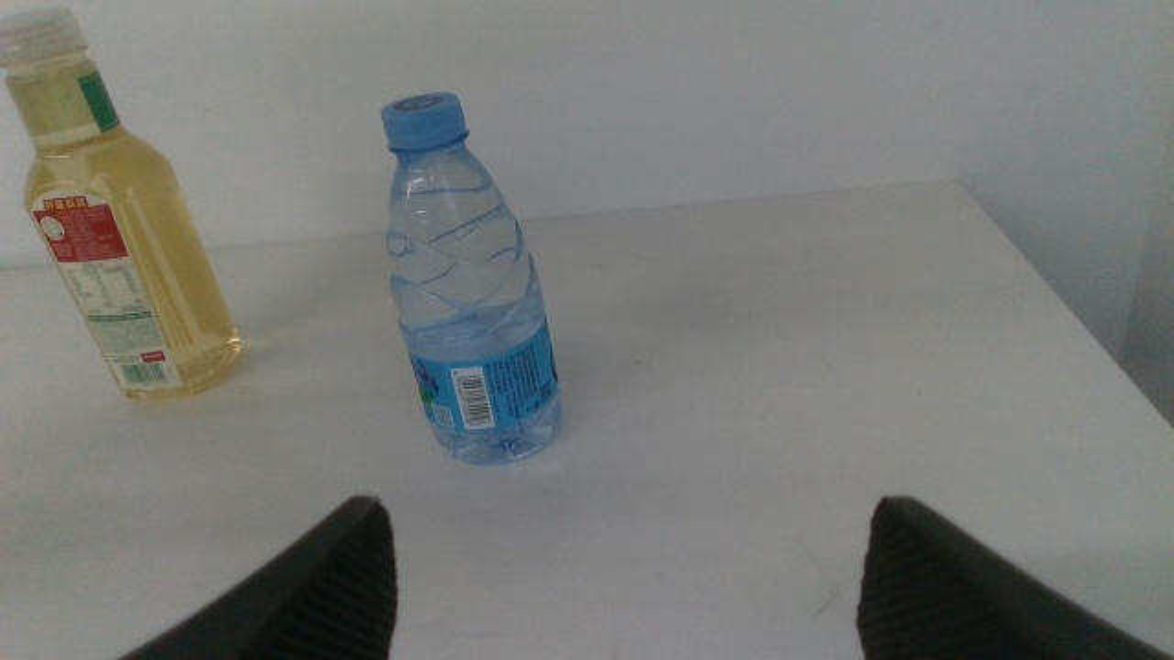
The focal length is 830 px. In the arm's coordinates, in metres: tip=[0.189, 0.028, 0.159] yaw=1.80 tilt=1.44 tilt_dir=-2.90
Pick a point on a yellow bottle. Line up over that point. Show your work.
Yellow bottle: pixel (127, 257)
Going straight down, the gripper lands: below the picture
Gap right in the picture ≈ -0.253 m
Gap up in the picture ≈ 0.310 m
Picture right, in the arm's axes = (cos(yaw), sin(yaw)) = (cos(1.80), sin(1.80)) = (-0.227, 0.974)
Picture up, in the arm's axes = (-sin(yaw), cos(yaw)) = (-0.974, -0.227)
Move = gap right × picture right + gap up × picture up = -0.253 × (-0.227, 0.974) + 0.310 × (-0.974, -0.227) = (-0.245, -0.317) m
New position = tip + move = (0.189, 0.028) + (-0.245, -0.317) = (-0.056, -0.289) m
Distance to move = √((-0.245)² + (-0.317)²) = 0.401 m
Lined up to begin with (within 0.02 m)? 0.401 ≥ 0.02, so no
